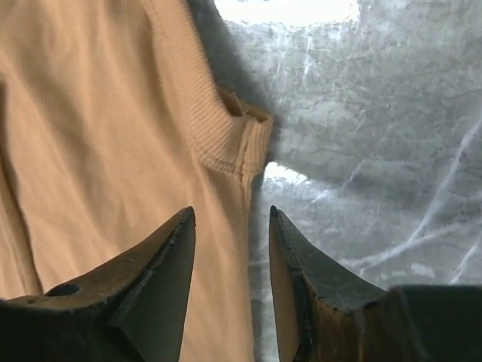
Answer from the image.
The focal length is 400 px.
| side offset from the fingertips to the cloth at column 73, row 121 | Left by 3.4 in. |
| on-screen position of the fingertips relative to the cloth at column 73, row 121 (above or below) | Below. |
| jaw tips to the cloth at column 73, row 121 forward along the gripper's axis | 2.8 in. |
